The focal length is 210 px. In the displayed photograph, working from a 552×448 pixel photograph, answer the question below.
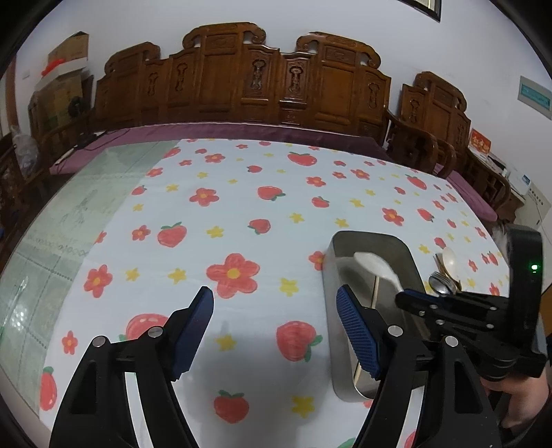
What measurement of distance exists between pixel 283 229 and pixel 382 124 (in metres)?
1.20

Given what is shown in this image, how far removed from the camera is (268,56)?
0.91m

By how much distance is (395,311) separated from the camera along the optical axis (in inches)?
9.50

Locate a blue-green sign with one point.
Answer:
(534, 92)

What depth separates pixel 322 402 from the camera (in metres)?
0.17

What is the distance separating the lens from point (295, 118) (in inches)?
43.49

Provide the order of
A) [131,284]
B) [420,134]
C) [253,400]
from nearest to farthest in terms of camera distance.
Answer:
[253,400] → [131,284] → [420,134]

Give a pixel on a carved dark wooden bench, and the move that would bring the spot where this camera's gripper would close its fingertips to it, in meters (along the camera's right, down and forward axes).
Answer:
(241, 75), offset (-0.201, -0.962, 0.845)

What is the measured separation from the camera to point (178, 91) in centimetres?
100.4

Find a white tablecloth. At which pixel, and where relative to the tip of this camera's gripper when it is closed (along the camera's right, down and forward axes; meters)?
(241, 214), offset (-0.058, -0.069, 0.227)

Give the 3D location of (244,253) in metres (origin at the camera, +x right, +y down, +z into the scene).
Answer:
(-0.044, 0.027, 0.299)

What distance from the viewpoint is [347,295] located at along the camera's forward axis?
0.11m

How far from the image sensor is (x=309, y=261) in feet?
0.98

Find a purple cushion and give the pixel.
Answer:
[241, 129]

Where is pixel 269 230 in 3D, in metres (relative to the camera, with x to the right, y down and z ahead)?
(-0.010, -0.007, 0.336)

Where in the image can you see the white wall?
[137, 24]

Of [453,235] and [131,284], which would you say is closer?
[131,284]

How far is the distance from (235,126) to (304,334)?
43.16 inches

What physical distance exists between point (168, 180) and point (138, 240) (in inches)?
7.20

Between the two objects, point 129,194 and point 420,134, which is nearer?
point 129,194

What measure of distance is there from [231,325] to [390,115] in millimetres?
1309

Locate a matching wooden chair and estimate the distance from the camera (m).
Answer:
(434,114), 0.984 m

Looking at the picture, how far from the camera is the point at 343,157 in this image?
590 mm
